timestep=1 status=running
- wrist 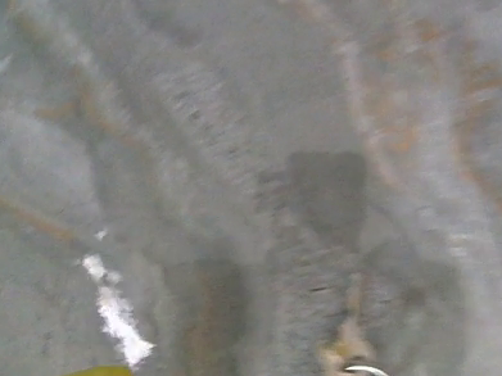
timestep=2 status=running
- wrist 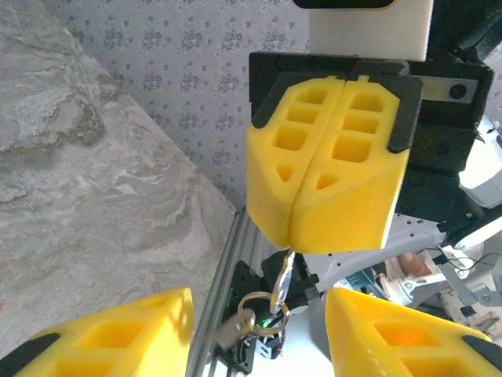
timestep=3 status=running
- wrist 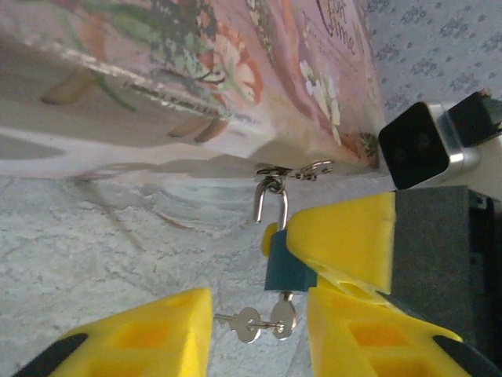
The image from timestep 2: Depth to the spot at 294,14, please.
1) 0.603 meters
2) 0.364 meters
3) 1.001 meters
1) 0.603 meters
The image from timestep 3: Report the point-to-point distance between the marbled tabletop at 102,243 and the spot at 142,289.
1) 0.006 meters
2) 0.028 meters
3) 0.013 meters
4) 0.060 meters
2) 0.028 meters
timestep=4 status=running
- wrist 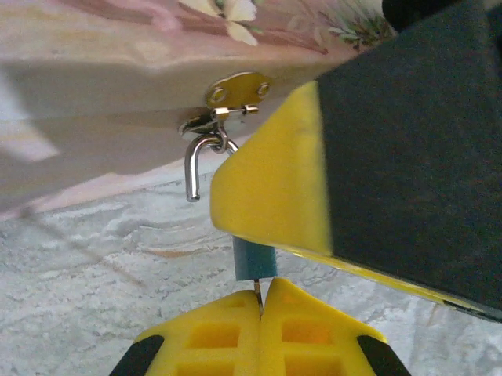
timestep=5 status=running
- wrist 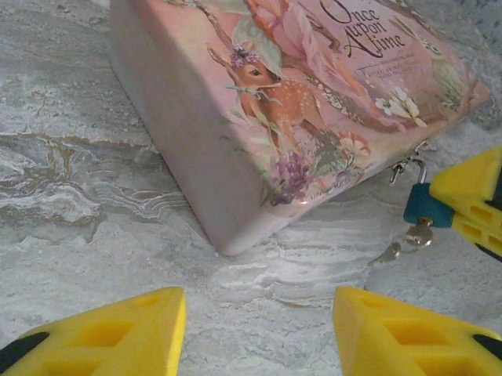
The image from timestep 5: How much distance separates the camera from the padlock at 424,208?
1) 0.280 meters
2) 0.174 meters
2) 0.174 meters
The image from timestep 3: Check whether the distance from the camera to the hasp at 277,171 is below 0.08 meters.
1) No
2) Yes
1) No
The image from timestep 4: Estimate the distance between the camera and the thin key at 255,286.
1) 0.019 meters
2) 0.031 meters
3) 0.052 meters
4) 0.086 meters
4) 0.086 meters
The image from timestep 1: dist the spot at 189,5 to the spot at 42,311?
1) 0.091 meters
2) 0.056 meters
1) 0.091 meters
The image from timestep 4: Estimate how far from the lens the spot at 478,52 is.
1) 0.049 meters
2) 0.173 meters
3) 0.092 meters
1) 0.049 meters
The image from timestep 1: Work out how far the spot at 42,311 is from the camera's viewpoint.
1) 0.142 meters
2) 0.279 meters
1) 0.142 meters
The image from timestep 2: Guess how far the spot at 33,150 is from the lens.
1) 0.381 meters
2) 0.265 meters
1) 0.381 meters
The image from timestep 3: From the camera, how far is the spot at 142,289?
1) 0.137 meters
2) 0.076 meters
1) 0.137 meters
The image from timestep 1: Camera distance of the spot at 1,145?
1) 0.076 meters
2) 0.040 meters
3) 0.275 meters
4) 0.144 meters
4) 0.144 meters
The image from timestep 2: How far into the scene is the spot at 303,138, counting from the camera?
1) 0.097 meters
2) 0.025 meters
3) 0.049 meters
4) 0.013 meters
1) 0.097 meters
